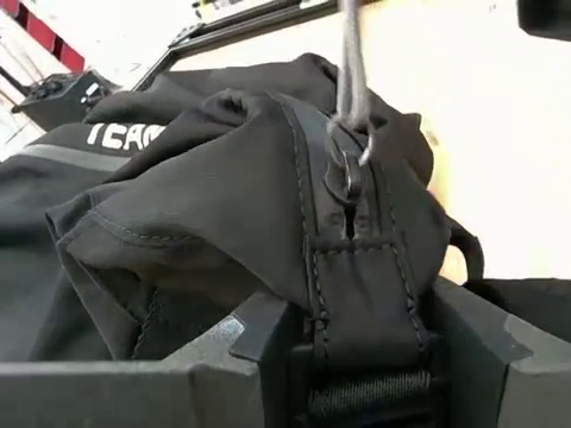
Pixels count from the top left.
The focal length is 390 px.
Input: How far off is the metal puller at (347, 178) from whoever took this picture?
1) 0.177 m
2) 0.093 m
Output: 2
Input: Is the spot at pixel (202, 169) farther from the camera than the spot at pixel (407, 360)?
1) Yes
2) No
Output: 1
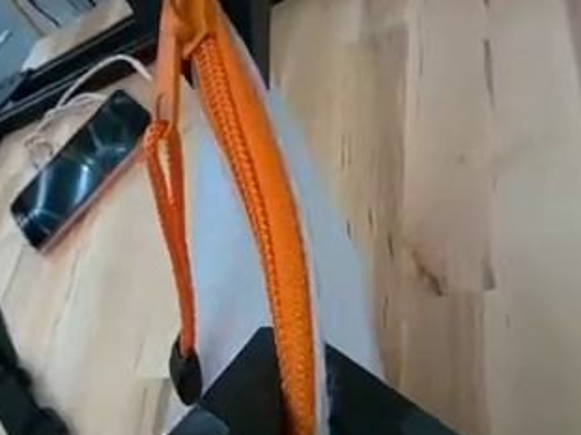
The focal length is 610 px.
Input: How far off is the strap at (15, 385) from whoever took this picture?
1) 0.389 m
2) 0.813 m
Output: 1
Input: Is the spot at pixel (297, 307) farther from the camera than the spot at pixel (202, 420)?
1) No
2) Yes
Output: 2
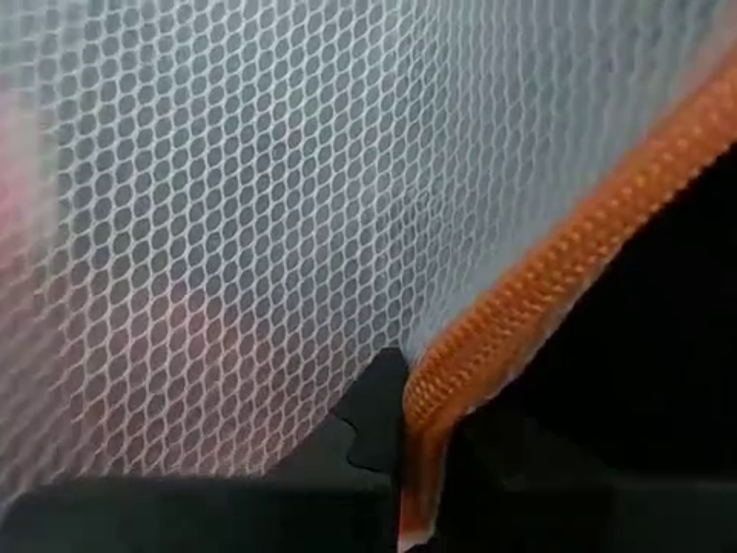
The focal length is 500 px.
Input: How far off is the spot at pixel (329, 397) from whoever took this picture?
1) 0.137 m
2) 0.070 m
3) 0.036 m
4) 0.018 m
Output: 1
